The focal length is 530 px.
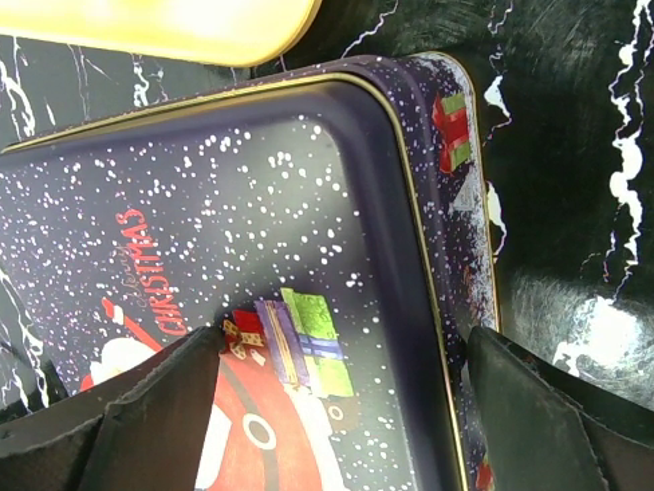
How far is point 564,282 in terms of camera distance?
160 mm

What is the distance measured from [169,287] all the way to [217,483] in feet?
0.255

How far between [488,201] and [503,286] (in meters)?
0.029

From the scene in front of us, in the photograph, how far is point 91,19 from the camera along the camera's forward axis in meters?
0.229

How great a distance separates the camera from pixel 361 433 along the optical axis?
13.6cm

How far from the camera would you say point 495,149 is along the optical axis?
0.159 metres

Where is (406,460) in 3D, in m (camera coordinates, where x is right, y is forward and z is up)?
(0.020, 0.131, -0.055)

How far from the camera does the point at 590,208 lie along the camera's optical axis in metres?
0.149

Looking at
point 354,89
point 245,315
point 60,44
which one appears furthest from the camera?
point 60,44

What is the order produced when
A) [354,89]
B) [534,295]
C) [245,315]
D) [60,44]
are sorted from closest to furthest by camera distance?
[354,89] → [245,315] → [534,295] → [60,44]

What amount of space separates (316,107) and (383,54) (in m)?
0.072

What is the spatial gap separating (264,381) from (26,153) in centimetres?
10.3

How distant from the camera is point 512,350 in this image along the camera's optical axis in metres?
0.115

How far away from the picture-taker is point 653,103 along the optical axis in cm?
13.3

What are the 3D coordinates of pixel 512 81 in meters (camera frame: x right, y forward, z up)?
(0.053, 0.150, 0.047)

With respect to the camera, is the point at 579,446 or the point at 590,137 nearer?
the point at 579,446

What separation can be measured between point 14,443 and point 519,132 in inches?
5.61

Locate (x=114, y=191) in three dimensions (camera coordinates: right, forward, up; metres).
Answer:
(-0.059, 0.148, 0.015)

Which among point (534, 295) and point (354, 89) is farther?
point (534, 295)

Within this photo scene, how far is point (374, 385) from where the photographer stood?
0.127 m

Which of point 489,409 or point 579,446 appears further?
point 489,409

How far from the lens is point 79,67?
249mm

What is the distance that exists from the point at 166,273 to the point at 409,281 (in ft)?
0.239
